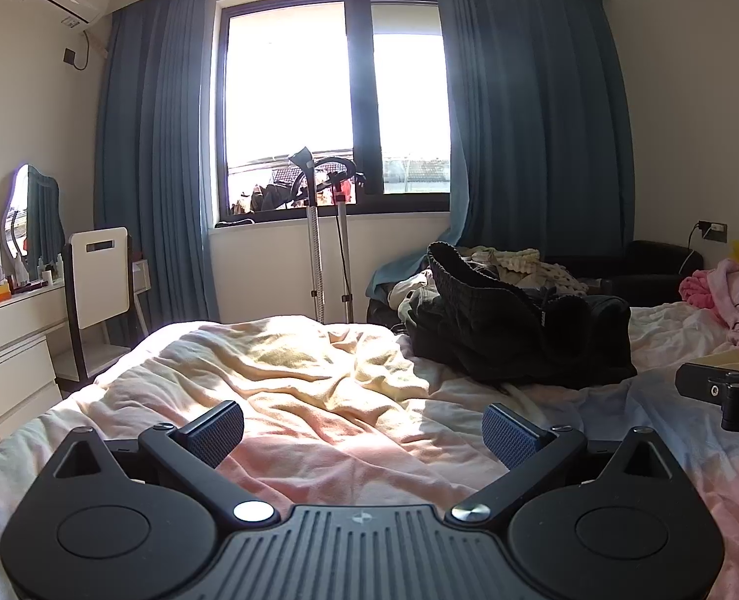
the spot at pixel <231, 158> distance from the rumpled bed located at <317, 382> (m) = 1.82
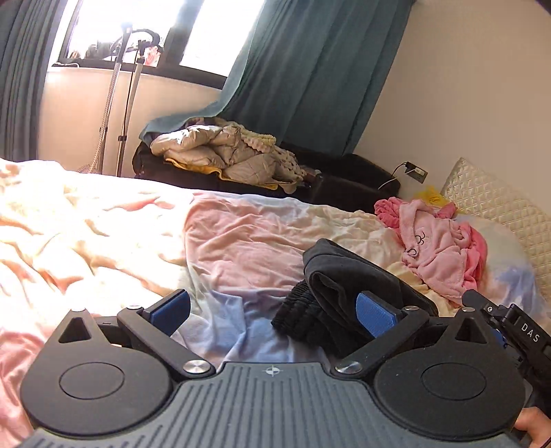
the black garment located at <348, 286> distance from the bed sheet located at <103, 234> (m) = 0.35
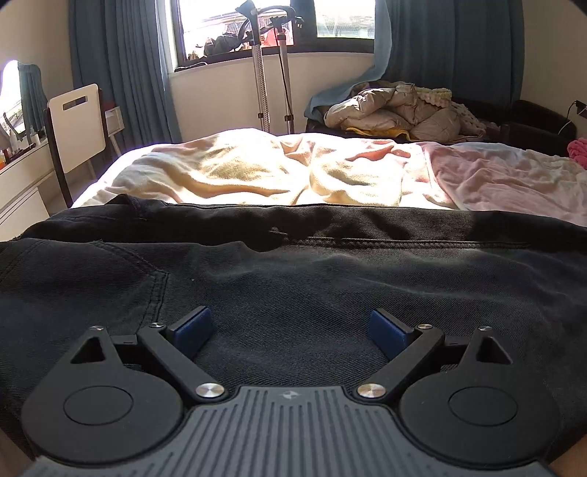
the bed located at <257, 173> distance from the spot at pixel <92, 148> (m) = 1.11
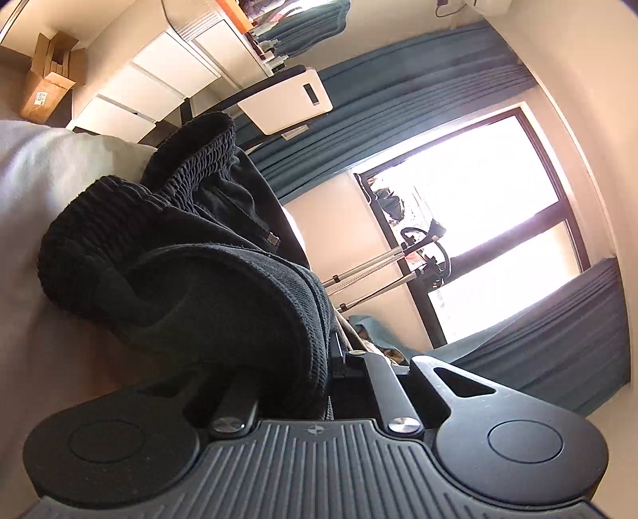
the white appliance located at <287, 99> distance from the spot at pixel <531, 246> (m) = 1.80
